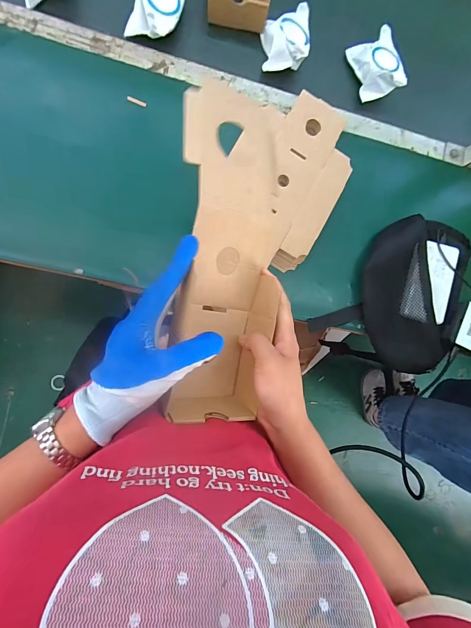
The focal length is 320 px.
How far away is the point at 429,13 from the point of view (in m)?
0.911

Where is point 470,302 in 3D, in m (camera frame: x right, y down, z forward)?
(0.416, -0.020, 0.564)

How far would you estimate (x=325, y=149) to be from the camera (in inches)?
21.38

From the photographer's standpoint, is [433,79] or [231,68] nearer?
[231,68]

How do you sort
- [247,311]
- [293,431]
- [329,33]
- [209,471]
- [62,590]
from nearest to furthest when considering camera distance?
[62,590], [209,471], [293,431], [247,311], [329,33]

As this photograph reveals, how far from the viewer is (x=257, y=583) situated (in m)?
0.175

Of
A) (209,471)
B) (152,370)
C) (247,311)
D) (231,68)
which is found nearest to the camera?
(209,471)

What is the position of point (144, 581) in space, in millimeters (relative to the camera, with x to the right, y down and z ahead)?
(-47, 138, 165)

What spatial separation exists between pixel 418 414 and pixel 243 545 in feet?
2.976

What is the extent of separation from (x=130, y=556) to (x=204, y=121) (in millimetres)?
367

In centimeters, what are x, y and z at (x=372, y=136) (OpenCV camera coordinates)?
(25.7, -33.5, 60.2)

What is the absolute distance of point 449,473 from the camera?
87.4 centimetres

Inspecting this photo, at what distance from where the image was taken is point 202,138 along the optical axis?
1.065 ft

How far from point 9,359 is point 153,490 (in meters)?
1.241

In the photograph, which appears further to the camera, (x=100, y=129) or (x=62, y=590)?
(x=100, y=129)

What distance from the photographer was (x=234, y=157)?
1.134 ft

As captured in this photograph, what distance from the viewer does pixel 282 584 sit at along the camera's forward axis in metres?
0.176

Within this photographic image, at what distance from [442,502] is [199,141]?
70.75 inches

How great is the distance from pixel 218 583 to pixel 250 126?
0.416 metres

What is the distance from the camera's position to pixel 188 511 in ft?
0.663

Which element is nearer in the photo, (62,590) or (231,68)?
(62,590)

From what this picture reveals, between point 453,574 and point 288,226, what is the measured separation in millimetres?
1777

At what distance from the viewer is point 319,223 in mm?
535
